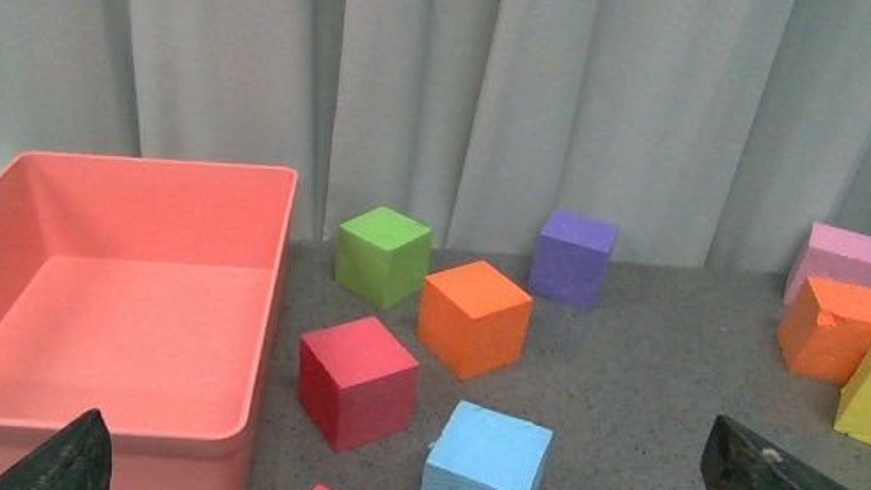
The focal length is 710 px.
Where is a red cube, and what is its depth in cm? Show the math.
Pixel: (359, 377)
Edge pixels: (340, 326), (378, 439)
Span in the image = sqrt((378 - 340)^2 + (439 - 326)^2) = 119 px
Real span ≈ 8.2 cm
Depth = focal length * real span / span in the image = 710 * 8.2 / 119 = 48.9 cm
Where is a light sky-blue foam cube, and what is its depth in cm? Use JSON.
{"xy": [488, 453], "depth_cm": 40.4}
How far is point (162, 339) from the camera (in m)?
0.565
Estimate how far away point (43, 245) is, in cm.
64.3
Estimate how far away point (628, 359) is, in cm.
58.7
